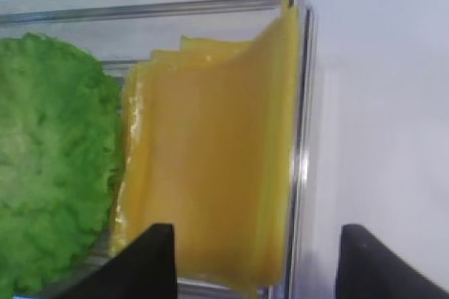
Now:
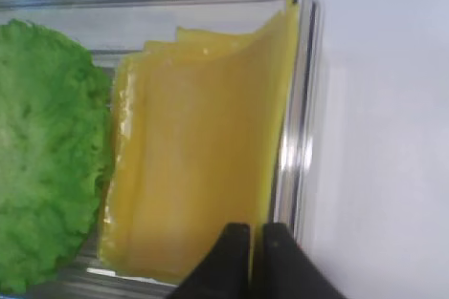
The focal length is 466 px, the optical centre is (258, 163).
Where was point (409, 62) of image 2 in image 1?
[402, 65]
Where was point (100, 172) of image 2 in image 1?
[112, 172]
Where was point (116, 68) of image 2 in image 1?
[125, 76]
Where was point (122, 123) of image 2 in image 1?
[131, 127]
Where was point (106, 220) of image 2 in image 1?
[118, 219]
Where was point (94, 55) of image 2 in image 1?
[104, 65]
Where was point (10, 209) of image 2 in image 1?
[26, 211]
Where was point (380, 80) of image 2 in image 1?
[375, 82]
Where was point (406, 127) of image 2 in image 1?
[401, 126]
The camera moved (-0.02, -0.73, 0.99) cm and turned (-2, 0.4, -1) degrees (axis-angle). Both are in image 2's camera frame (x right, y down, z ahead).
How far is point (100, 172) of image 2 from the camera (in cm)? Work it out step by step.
In image 1: (112, 172)
Lens distortion: small
With the camera's turn undone = (112, 172) rotated by (2, -0.4, 1) degrees = (108, 153)
Shift in y = 153 − 172 = -19 px
Pixels from centre = 153 − 163 = -10 px
Depth = (focal length × move down − pixels from centre × move ahead) ÷ shift = (466 × (-0.73) − (-10) × 0.99) ÷ (-19) = (-340.18 − (-9.9)) ÷ (-19) = -330.28 ÷ (-19) = 17.4 cm
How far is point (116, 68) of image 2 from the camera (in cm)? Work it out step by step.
In image 1: (125, 76)
Lens distortion: small
With the camera's turn undone = (125, 76) rotated by (2, -0.4, 1) degrees = (122, 56)
Shift in y = 56 − 68 = -12 px
Pixels from centre = 56 − 163 = -107 px
Depth = (focal length × move down − pixels from centre × move ahead) ÷ shift = (466 × (-0.73) − (-107) × 0.99) ÷ (-12) = (-340.18 − (-105.93)) ÷ (-12) = -234.25 ÷ (-12) = 19.5 cm
